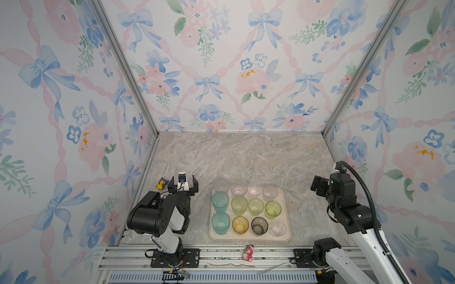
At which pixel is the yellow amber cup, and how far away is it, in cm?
(240, 224), 84.0 cm
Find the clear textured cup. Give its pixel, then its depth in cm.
(222, 185), 88.5 cm
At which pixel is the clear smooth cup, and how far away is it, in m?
(240, 188), 0.895 m
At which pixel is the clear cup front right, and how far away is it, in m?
(282, 178), 1.021 m
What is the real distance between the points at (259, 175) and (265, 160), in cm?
12.0
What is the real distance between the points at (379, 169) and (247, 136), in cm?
73.5
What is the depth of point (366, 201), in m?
0.90
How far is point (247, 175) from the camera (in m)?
1.03
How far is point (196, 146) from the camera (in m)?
1.17
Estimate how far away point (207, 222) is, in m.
0.85
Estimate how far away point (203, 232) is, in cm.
82.8
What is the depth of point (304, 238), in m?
0.81
